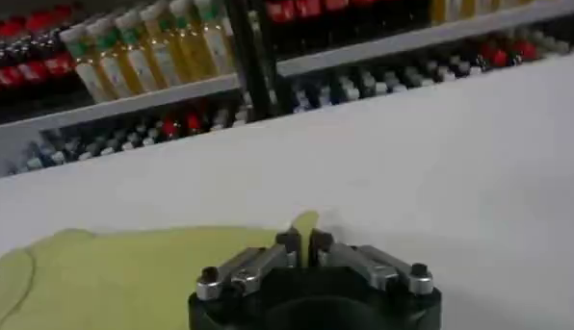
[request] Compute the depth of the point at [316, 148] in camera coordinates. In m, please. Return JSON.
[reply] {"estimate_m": 0.330}
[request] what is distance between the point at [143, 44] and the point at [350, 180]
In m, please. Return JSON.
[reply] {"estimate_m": 0.806}
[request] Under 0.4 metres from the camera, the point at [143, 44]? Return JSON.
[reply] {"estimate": false}
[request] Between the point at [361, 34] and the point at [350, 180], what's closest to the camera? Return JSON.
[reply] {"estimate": "point at [350, 180]"}
